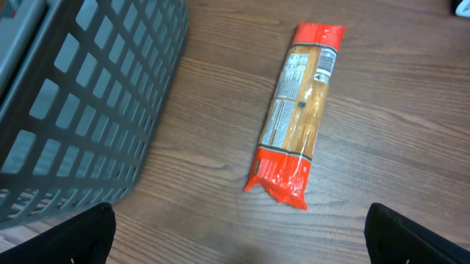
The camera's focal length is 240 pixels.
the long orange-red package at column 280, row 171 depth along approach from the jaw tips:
19.8 centimetres.
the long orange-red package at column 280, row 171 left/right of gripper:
Right.
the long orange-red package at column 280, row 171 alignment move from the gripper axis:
Right by 6.0 centimetres; down by 11.8 centimetres.
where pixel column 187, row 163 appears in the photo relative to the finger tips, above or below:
Above.
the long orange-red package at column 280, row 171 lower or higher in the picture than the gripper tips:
Higher.
